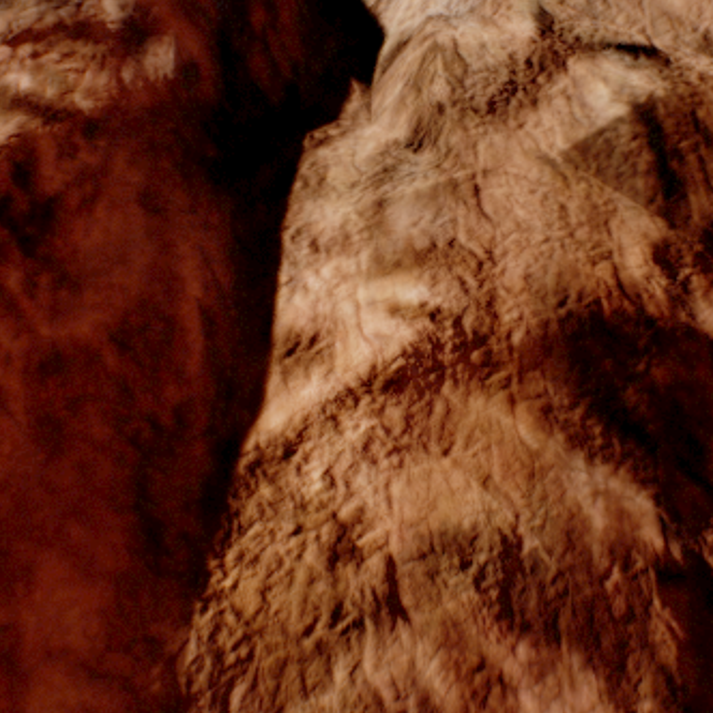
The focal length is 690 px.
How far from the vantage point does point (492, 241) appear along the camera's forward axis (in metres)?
3.19

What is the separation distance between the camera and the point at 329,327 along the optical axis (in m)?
3.08

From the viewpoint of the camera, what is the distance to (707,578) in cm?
286

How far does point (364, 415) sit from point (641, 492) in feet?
4.02

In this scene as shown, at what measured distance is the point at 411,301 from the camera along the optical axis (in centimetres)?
310

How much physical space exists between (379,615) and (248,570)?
515 millimetres

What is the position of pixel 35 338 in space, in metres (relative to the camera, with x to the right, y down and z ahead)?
(-1.14, -0.10, 2.69)

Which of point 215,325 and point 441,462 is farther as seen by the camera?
point 215,325

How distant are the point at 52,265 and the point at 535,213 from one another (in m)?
2.11

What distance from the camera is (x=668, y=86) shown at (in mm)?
3350

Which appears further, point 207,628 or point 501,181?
point 501,181

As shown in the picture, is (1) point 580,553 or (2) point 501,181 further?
(2) point 501,181

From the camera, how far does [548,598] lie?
8.81ft

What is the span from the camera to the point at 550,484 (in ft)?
9.37

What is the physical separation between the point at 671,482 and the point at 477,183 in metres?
1.63

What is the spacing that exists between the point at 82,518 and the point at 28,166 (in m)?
1.32

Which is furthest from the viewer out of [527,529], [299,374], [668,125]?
[668,125]

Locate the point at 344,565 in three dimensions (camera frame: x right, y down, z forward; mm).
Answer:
(-19, 696, 2583)

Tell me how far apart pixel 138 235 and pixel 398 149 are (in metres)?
1.52

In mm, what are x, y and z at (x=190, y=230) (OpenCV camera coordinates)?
(-698, -559, 3011)

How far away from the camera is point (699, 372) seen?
3.03 m

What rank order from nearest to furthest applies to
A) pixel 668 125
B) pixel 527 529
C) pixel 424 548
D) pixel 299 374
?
1. pixel 424 548
2. pixel 527 529
3. pixel 299 374
4. pixel 668 125

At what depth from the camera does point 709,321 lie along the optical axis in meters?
3.07
